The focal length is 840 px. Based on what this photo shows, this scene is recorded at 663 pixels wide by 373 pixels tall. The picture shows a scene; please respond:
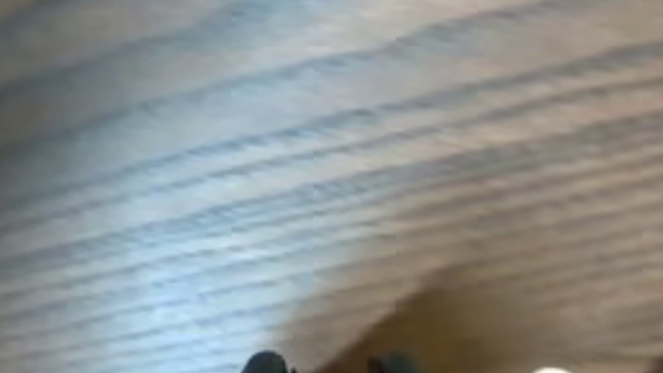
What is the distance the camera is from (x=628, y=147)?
231 mm

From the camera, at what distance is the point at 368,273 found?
22.9cm

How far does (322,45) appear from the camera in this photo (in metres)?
0.192

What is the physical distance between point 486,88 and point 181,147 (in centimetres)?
7.7

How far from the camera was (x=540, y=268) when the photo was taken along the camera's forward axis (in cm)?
24.5

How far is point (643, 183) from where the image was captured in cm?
24.0

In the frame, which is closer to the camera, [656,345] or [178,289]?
[178,289]

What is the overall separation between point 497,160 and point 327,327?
0.213 ft

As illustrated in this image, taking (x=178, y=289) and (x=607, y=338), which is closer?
(x=178, y=289)

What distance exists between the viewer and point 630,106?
0.738ft

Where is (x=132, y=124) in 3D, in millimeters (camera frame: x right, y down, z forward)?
(-45, -14, 189)

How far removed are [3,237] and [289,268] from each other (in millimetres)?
71

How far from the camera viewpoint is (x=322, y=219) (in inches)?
8.49

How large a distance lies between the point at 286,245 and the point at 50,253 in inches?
2.28

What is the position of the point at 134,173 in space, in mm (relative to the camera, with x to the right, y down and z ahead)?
(-46, -3, 195)

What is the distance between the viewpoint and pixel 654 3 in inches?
8.28

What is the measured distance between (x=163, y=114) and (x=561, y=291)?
0.132 m

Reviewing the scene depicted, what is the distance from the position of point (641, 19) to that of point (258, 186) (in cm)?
10.6

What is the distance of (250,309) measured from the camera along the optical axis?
0.224 m

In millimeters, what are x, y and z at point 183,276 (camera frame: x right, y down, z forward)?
(-37, 22, 213)
